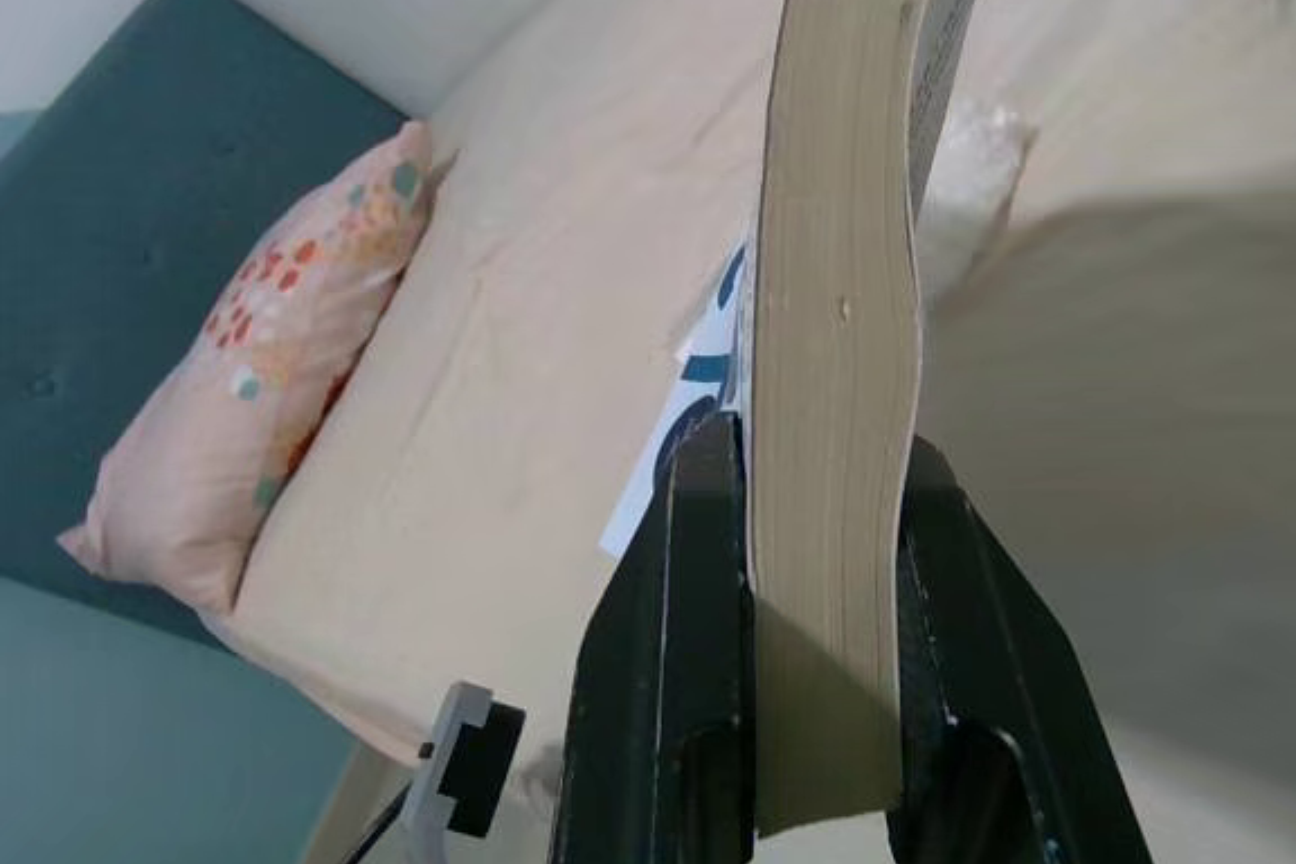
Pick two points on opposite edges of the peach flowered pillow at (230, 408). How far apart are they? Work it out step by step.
Real size ≈ 62.0 cm
Edge pixels: (141, 583), (360, 156)
Apparent size = sqrt((360 - 141)^2 + (583 - 156)^2) = 480 px
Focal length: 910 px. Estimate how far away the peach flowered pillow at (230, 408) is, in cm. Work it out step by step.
Distance = focal length * real size / apparent size = 910 * 62.0 / 480 = 117.5 cm
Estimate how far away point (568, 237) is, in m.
0.775
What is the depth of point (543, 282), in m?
0.771
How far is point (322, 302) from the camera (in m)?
1.151
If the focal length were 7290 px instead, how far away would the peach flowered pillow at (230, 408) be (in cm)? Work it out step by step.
Distance = focal length * real size / apparent size = 7290 * 62.0 / 480 = 941.6 cm
